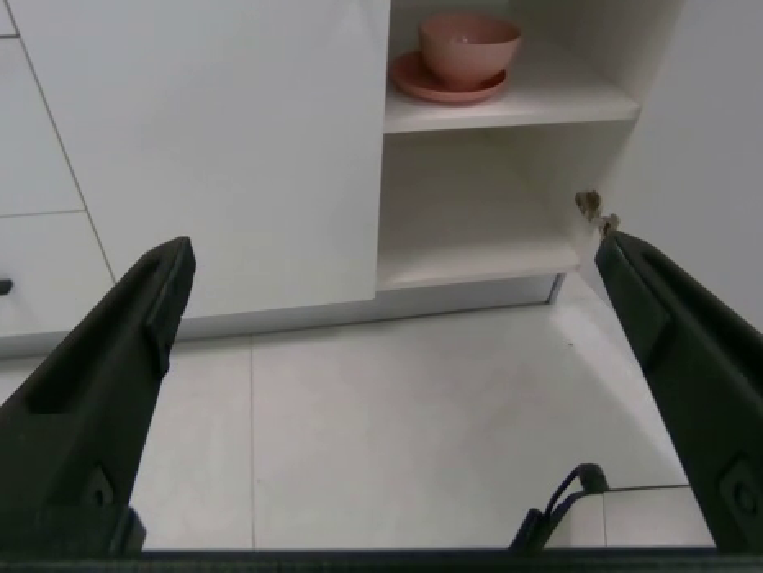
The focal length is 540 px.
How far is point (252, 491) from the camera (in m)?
0.73
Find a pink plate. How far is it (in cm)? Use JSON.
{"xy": [416, 81], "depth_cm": 74.9}
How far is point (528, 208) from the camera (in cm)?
99.9
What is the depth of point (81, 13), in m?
0.54
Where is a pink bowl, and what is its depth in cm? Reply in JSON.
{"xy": [459, 64], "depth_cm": 71.7}
